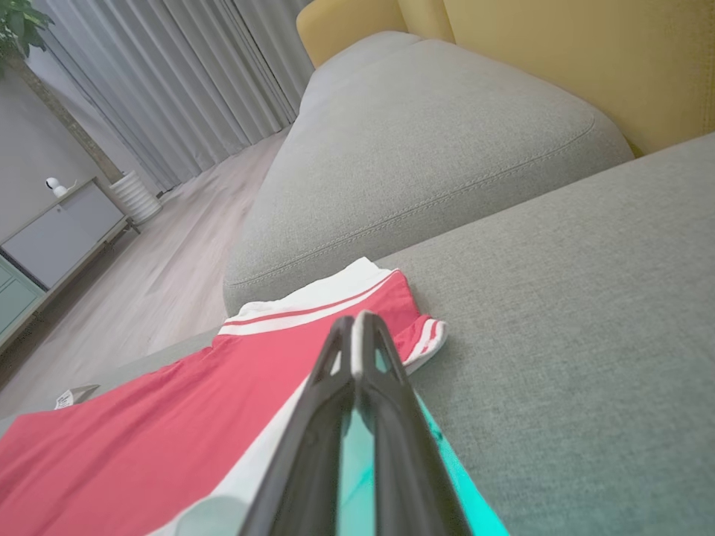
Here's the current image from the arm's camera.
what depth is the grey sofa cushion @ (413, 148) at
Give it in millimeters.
Depth: 495 mm.
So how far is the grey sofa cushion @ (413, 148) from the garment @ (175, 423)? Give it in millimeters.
I get 418 mm.
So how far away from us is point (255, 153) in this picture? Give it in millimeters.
It's about 3065 mm away.
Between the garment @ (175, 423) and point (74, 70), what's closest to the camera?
The garment @ (175, 423) is closer.
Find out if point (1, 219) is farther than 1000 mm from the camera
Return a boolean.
True
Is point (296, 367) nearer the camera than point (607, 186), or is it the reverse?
Going with point (296, 367).
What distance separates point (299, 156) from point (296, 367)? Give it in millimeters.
I get 566 mm.
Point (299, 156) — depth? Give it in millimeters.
I'd say 714 mm.
